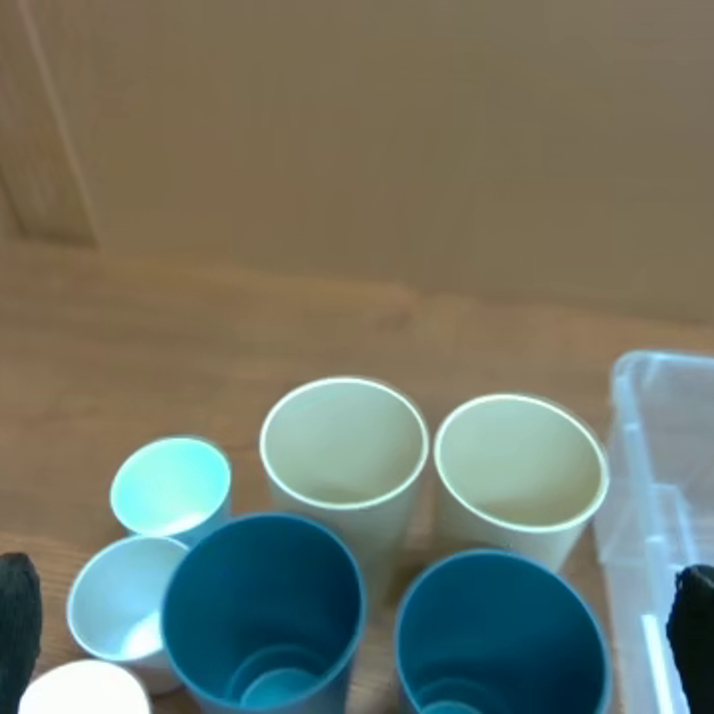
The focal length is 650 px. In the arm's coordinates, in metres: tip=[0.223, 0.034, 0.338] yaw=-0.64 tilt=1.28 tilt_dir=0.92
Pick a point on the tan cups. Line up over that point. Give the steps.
Tan cups: pixel (344, 461)
Where the gripper would land: below the picture
Offset right in the picture ≈ -0.001 m
Offset up in the picture ≈ 0.221 m
Picture right, in the arm's axes = (cos(yaw), sin(yaw)) = (cos(-0.64), sin(-0.64)) = (0.802, -0.597)
Picture up, in the arm's axes = (-sin(yaw), cos(yaw)) = (0.597, 0.802)
Move = offset right × picture right + offset up × picture up = -0.001 × (0.802, -0.597) + 0.221 × (0.597, 0.802) = (0.131, 0.178) m
Goal = tip + move = (0.223, 0.034) + (0.131, 0.178) = (0.354, 0.212) m
Length of the move = √(0.131² + 0.178²) = 0.221 m
Lined up already (within 0.02 m)? 0.221 ≥ 0.02, so no
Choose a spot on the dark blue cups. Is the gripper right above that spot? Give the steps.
Dark blue cups: pixel (264, 609)
Where the gripper would land: below the picture
Offset right in the picture ≈ -0.044 m
Offset up in the picture ≈ 0.123 m
Picture right, in the arm's axes = (cos(yaw), sin(yaw)) = (cos(-0.64), sin(-0.64)) = (0.802, -0.597)
Picture up, in the arm's axes = (-sin(yaw), cos(yaw)) = (0.597, 0.802)
Move = offset right × picture right + offset up × picture up = -0.044 × (0.802, -0.597) + 0.123 × (0.597, 0.802) = (0.038, 0.125) m
Goal = tip + move = (0.223, 0.034) + (0.038, 0.125) = (0.261, 0.159) m
Length of the move = √(0.038² + 0.125²) = 0.131 m
Lined up (within 0.02 m)? 0.131 ≥ 0.02, so no
